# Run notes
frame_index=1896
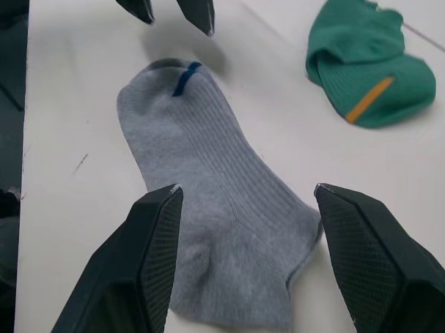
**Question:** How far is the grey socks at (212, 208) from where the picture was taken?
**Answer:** ~161 mm.

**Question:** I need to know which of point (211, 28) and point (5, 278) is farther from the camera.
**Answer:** Point (5, 278).

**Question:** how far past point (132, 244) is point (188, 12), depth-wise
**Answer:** ~167 mm.

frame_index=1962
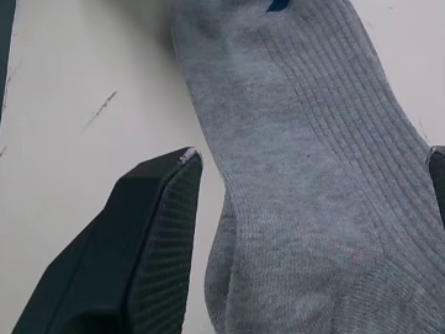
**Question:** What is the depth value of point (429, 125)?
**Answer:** ~188 mm.

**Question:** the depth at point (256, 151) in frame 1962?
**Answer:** ~180 mm.

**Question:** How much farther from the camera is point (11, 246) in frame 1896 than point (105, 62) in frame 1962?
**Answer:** 80 mm.

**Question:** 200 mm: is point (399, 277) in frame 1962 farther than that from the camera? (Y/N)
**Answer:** N.

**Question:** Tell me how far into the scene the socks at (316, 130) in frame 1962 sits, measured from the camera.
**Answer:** ~183 mm.

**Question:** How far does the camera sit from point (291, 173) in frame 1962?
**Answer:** ~171 mm.

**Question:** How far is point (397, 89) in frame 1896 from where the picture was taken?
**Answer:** ~206 mm.

